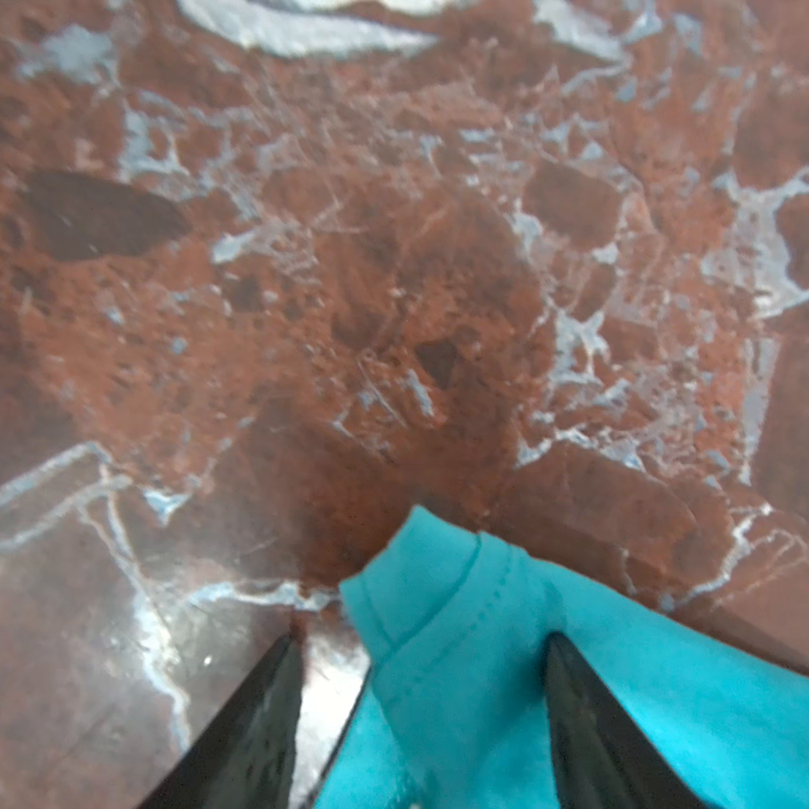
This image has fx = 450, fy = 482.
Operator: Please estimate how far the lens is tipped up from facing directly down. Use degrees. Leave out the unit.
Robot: 9
